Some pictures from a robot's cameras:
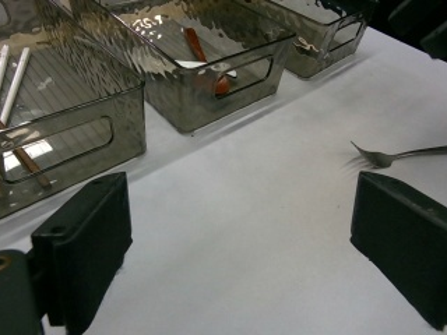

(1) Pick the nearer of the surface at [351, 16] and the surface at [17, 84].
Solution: The surface at [17, 84].
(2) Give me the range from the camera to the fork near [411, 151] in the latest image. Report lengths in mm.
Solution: 342mm.
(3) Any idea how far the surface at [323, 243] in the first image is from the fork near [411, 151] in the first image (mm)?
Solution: 178mm.
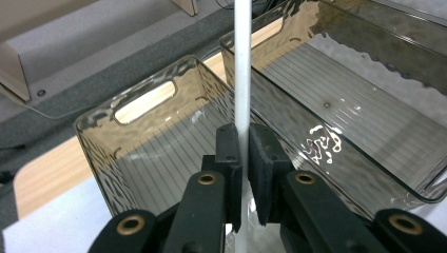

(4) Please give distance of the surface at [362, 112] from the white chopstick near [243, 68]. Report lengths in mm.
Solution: 257mm.
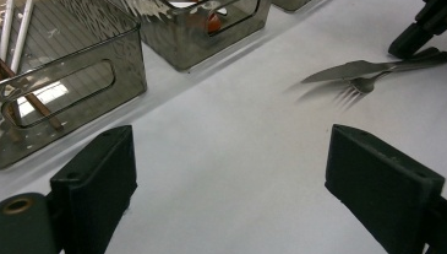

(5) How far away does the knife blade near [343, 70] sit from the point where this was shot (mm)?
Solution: 322mm.
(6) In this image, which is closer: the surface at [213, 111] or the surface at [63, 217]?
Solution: The surface at [63, 217].
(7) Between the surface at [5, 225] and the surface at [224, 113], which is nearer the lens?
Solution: The surface at [5, 225].
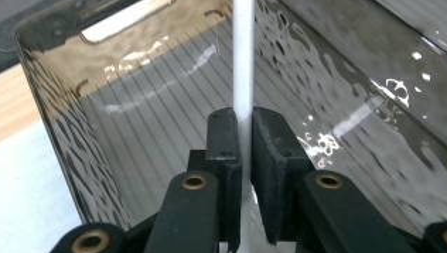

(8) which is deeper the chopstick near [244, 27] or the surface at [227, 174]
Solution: The chopstick near [244, 27].
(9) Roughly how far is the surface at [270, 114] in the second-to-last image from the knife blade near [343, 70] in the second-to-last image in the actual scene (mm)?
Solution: 121mm.
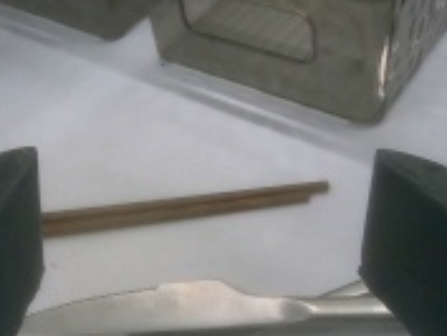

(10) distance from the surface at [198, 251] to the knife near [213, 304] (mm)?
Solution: 40mm.
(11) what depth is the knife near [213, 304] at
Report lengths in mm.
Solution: 218mm.
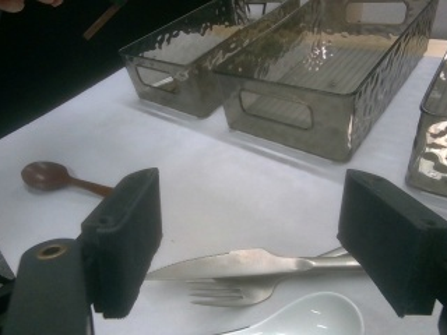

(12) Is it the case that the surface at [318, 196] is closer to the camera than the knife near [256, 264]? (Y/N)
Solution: N.
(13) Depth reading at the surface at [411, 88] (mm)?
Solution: 351mm.
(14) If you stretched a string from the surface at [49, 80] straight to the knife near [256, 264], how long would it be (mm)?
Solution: 1113mm.
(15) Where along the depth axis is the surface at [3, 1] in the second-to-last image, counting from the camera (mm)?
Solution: 433mm.
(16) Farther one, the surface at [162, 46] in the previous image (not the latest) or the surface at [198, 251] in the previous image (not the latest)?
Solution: The surface at [162, 46] in the previous image (not the latest).
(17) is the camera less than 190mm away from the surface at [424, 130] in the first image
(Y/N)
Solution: N.
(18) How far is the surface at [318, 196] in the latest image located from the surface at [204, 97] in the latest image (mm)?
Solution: 195mm.
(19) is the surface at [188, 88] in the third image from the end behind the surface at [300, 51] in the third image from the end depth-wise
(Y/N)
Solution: Y.
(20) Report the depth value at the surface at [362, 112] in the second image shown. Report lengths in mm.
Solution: 291mm.
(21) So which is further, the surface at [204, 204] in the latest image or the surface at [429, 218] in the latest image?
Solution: The surface at [204, 204] in the latest image.
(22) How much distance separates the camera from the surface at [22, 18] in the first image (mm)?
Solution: 368mm.
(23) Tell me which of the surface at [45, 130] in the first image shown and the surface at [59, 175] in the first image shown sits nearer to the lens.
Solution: The surface at [45, 130] in the first image shown.
